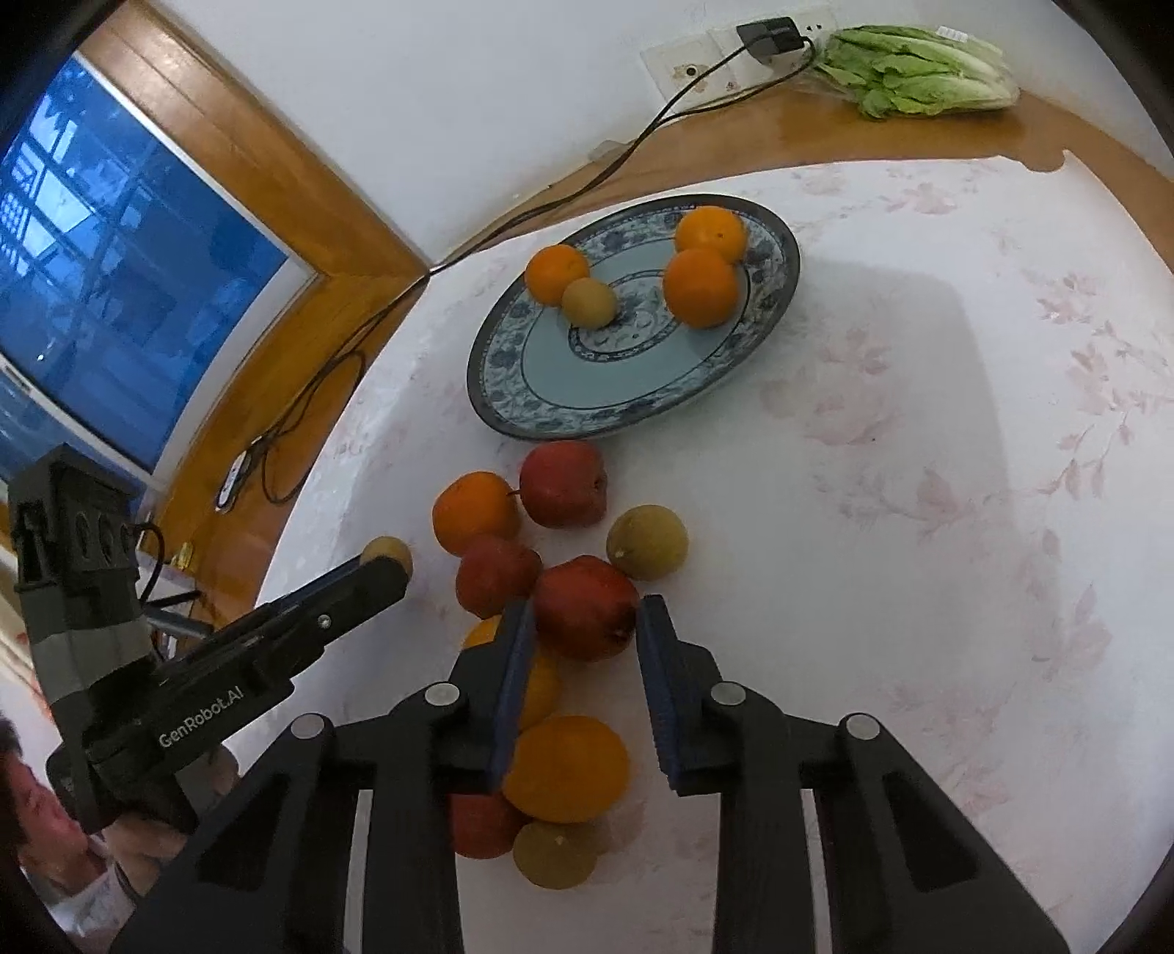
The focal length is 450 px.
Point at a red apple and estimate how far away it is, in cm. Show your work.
Pixel: (585, 607)
Edges: (569, 560), (605, 657)
Size in the image = √((605 − 569)² + (657 − 560)²) = 103 px
True size ≈ 3.0 cm
Distance = focal length × true size ÷ size in the image = 450 × 3.0 ÷ 103 = 13.1 cm
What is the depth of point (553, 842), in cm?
9.9
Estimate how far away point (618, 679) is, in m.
0.135
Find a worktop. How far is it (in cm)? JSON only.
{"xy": [918, 478], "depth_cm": 11.4}
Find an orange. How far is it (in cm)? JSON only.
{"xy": [566, 769], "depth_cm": 10.2}
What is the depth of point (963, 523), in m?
0.100
